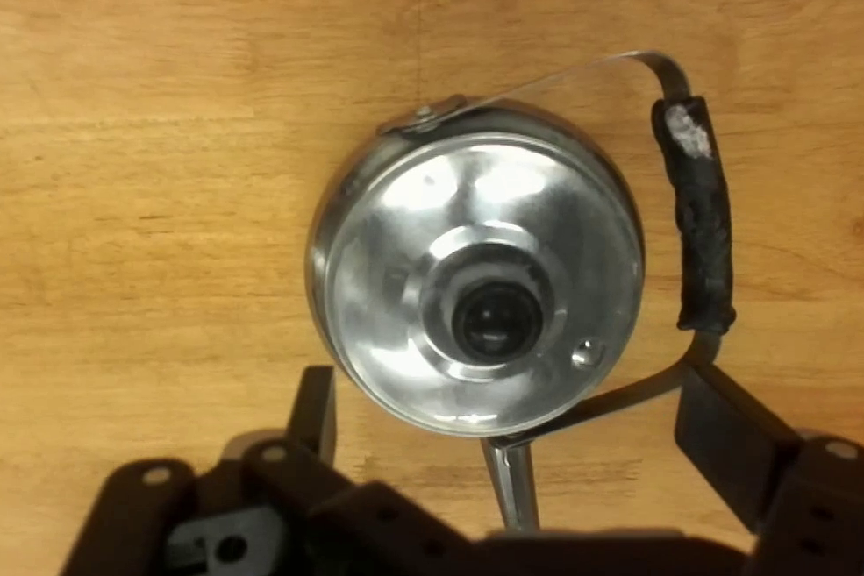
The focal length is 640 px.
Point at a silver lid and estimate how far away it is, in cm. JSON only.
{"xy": [478, 264], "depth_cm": 17.4}
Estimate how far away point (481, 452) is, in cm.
30.6
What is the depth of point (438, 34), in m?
0.240
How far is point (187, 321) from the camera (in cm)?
28.4
